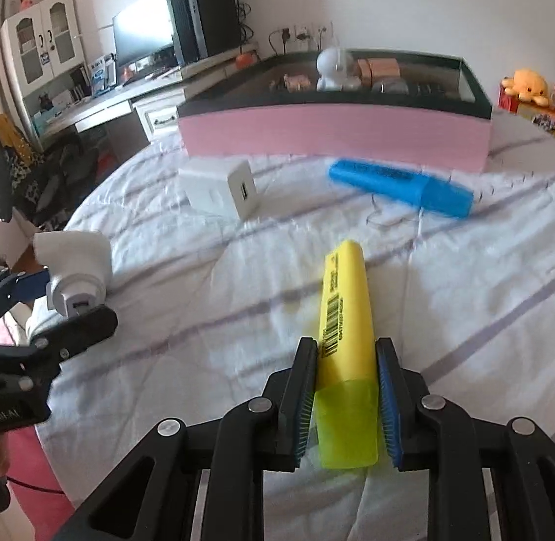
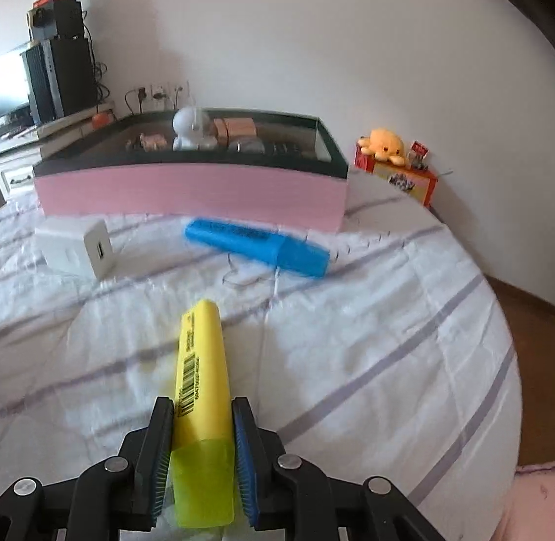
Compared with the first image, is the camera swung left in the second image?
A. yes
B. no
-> B
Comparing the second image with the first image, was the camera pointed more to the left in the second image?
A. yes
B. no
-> B
